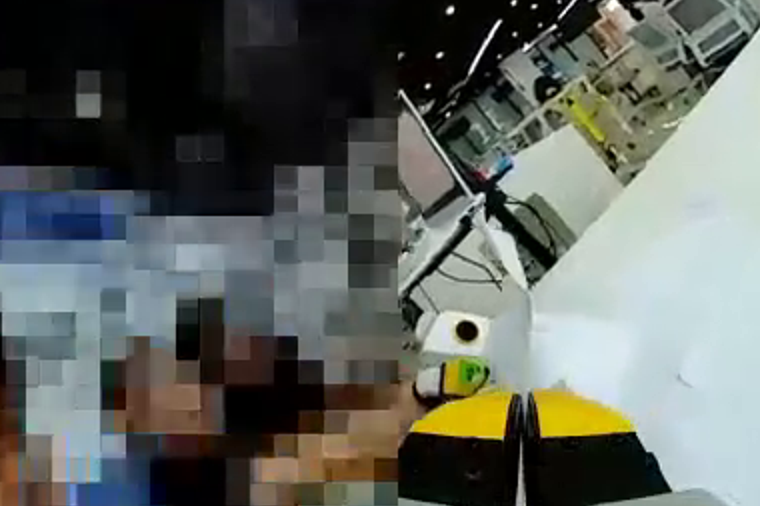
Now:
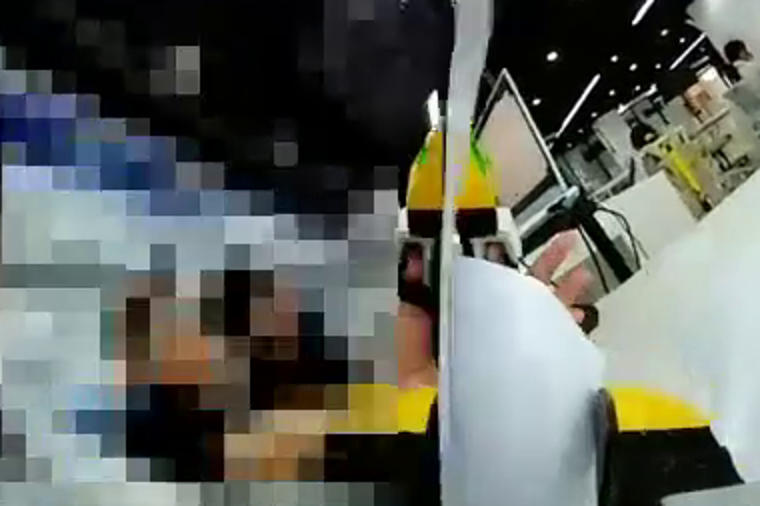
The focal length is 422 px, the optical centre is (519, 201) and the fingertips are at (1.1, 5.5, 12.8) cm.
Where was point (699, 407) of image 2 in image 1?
[622, 412]
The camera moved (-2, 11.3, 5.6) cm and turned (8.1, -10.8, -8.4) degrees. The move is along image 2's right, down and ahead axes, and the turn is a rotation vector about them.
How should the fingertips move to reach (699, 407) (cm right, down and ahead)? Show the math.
Match in image 1: (622, 412)
Lens distortion: too large to triangulate
Depth by eye ≈ 18.4 cm
Right of the camera ≈ 9.2 cm
Down from the camera ≈ 10.6 cm
From the fingertips = (right, down, depth) − fingertips = (9.2, 10.6, 18.4) − (1.1, 5.5, 12.8) = (8.1, 5.1, 5.6) cm
Would the fingertips close on that exact spot? no
